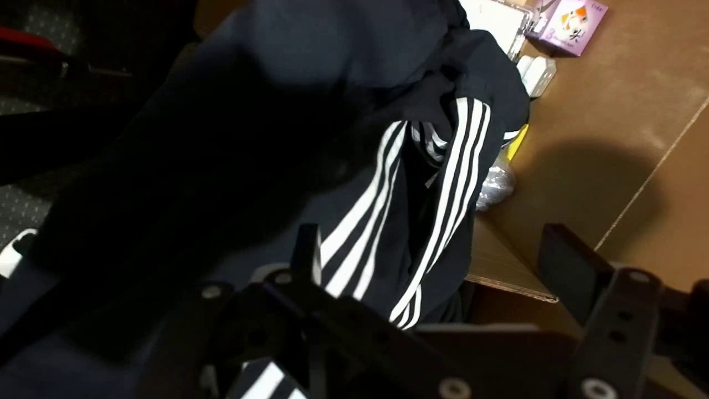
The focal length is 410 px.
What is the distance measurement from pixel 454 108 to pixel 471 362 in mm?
304

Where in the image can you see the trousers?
[354,221]

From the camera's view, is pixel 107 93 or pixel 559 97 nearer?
pixel 559 97

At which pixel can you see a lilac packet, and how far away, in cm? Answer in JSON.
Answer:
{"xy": [573, 25], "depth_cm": 49.6}

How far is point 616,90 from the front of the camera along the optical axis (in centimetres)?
44.8

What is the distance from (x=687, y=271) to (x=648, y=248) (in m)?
0.04

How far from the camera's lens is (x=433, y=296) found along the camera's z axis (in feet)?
1.18

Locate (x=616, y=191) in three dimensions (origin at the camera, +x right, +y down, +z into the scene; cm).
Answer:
(26.0, -0.9, 40.8)

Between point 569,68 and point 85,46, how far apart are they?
104.3cm

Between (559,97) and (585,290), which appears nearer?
(585,290)

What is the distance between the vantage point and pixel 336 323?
8.8 cm

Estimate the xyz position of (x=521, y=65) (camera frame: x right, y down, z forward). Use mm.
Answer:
(218, -180, 540)

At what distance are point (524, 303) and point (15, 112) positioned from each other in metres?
1.21

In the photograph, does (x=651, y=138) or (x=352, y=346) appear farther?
(x=651, y=138)

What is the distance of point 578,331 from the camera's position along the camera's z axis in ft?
1.38

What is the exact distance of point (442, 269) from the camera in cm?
36.8

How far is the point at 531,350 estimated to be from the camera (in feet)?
0.29

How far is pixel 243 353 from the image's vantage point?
0.11m

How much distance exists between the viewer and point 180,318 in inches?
3.82
